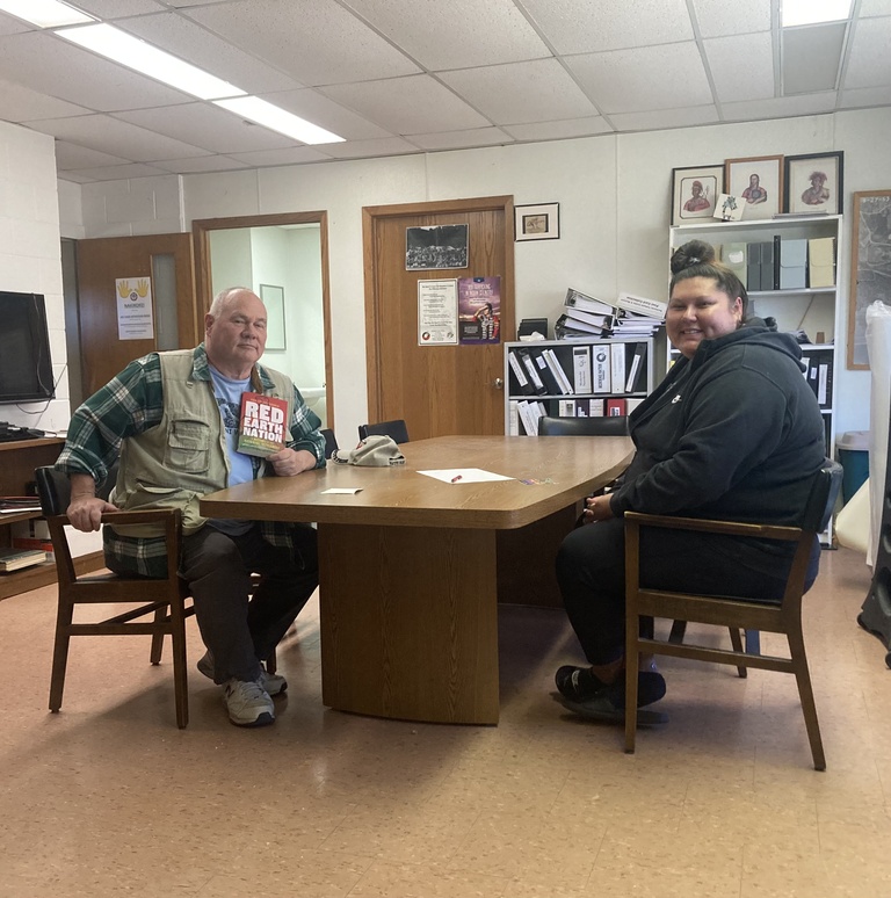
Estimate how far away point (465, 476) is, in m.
2.553
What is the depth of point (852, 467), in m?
4.723
